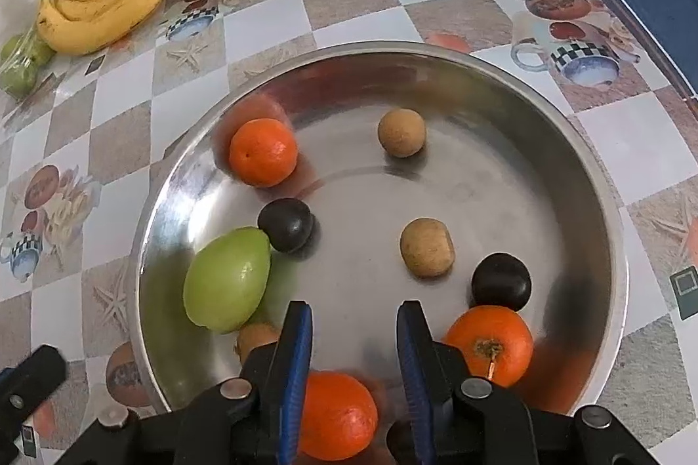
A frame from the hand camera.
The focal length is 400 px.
> Which is narrower when measured in real life, the orange at x=262, y=151 or the small brown fruit at x=426, y=249?
the small brown fruit
> As the frame is displayed, does the orange at x=262, y=151 sit down or up from the small brown fruit at x=426, y=249?
up
> Along the camera's axes, how far is it from the metal bowl at x=503, y=169 to the small brown fruit at x=426, y=249 in each of left/right, up/down and forward/back? In mm, please.
left by 45 millimetres; down by 38 millimetres; back by 23 millimetres
> Would a person carrying the small brown fruit at x=426, y=249 over to the orange at x=262, y=151 have to move it toward the right or the left side of the photo?
left
